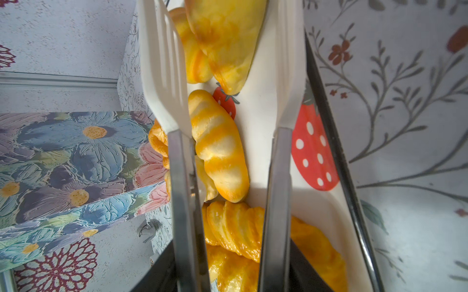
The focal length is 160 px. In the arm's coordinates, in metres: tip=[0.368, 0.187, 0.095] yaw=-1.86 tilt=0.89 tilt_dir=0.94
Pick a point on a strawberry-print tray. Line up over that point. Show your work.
Strawberry-print tray: at (319, 201)
Going straight down, the gripper lands at: (295, 192)
Error right in the image ≈ 0.020 m
Error up in the image ≈ 0.001 m
Image right, in the arm's axes = (cos(yaw), sin(yaw)) = (cos(-1.86), sin(-1.86)) = (-0.285, -0.958)
Image up, in the arm's axes = (-sin(yaw), cos(yaw)) = (0.958, -0.285)
Move = error right × image right + error up × image up = 0.020 × (-0.285, -0.958) + 0.001 × (0.958, -0.285) = (-0.005, -0.019) m
Target = tip + move = (0.368, 0.187) + (-0.005, -0.019) = (0.363, 0.168) m
Length of the move = √((-0.005)² + (-0.019)²) = 0.01965 m
Lined up before the move (within 0.02 m)? 0.01965 < 0.02, so yes
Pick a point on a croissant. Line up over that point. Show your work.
Croissant: at (215, 132)
Going straight down, the gripper lands at: (295, 192)
Error right in the image ≈ -0.071 m
Error up in the image ≈ 0.045 m
Image right, in the arm's axes = (cos(yaw), sin(yaw)) = (cos(-1.86), sin(-1.86)) = (-0.285, -0.958)
Image up, in the arm's axes = (-sin(yaw), cos(yaw)) = (0.958, -0.285)
Move = error right × image right + error up × image up = -0.071 × (-0.285, -0.958) + 0.045 × (0.958, -0.285) = (0.063, 0.055) m
Target = tip + move = (0.368, 0.187) + (0.063, 0.055) = (0.431, 0.242) m
Length of the move = √(0.063² + 0.055²) = 0.084 m
Lined up before the move (within 0.02 m)? 0.084 ≥ 0.02, so no
